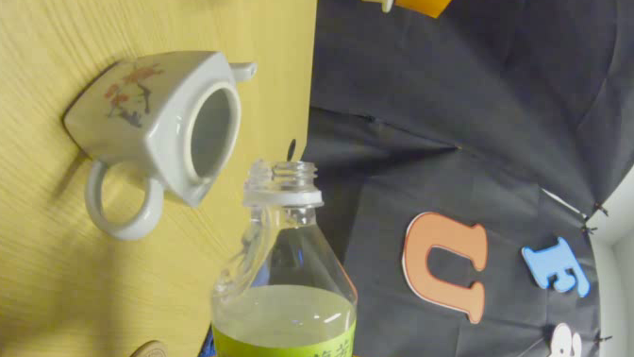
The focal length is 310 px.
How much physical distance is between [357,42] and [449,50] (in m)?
0.33

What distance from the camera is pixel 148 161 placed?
10.0cm

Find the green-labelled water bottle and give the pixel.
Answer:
(284, 335)

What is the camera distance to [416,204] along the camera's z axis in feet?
2.84

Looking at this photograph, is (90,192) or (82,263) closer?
(90,192)

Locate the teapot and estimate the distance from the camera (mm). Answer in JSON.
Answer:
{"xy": [157, 127], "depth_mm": 96}

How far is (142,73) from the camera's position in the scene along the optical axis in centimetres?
11.0

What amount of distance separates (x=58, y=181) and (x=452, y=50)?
3.694ft

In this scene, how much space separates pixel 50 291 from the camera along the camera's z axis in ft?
0.34

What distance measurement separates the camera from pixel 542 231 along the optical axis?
3.219 ft

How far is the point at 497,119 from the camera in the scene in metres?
0.89

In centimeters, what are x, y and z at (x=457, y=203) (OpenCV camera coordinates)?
(46.0, 7.6, 91.8)

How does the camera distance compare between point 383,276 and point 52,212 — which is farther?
point 383,276

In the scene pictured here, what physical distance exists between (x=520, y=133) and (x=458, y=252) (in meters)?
0.54

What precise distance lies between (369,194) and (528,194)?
2.674 ft

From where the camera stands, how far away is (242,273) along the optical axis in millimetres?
100

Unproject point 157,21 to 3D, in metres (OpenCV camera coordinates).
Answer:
(-0.099, -0.125, 0.156)

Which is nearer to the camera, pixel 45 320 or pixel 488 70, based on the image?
pixel 45 320

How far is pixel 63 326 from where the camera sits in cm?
11.1
